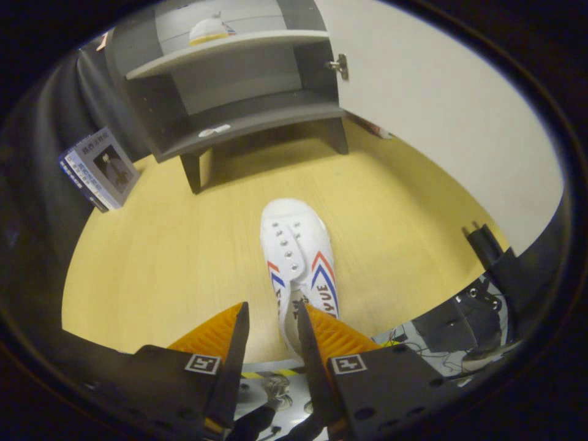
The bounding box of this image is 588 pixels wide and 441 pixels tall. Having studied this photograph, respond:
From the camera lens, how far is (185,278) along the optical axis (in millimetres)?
267

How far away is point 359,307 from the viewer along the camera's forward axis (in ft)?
0.735

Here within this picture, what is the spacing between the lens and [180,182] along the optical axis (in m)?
0.410

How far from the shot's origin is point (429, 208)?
30.6 centimetres

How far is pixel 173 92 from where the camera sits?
12.57 inches

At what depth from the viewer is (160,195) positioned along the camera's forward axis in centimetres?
39.2

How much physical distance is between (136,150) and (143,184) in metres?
0.377

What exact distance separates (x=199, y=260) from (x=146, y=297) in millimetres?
130

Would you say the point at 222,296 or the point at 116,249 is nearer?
the point at 222,296

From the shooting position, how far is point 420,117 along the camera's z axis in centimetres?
16.4

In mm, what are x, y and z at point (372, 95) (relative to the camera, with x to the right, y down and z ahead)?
(114, -203, 215)

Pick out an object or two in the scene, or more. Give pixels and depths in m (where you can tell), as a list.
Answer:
- white cloth sneaker [297,260]: 0.205 m
- thin book [100,168]
- big plain white door [433,104]
- gray boxy shoe cabinet [237,92]: 0.424 m
- smooth yellow wooden floor [176,257]: 0.290 m

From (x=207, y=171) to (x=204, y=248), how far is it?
0.225 metres

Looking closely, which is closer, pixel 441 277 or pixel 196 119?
pixel 441 277

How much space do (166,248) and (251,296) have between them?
0.189 metres

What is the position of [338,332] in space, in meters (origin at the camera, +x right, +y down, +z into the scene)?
(0.027, 0.074, 0.097)

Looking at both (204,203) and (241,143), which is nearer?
(204,203)

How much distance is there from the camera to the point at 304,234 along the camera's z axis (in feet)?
0.759
